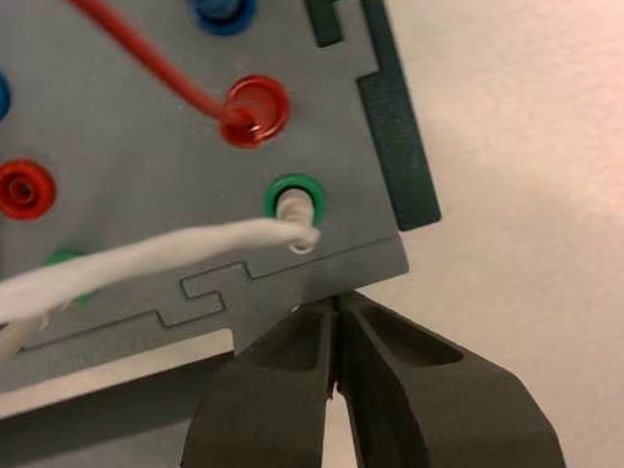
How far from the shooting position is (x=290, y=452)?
0.07m

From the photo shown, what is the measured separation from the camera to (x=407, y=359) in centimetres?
9.3

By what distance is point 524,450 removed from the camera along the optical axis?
7.2cm

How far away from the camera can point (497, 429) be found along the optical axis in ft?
0.24

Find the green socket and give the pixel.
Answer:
(273, 191)

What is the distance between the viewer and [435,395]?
8.0 cm

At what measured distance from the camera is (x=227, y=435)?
71mm

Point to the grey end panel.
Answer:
(125,201)

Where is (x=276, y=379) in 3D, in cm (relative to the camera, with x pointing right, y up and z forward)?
(-0.6, -2.3, 8.4)

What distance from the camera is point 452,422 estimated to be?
0.243 ft

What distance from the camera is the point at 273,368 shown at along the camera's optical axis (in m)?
0.09
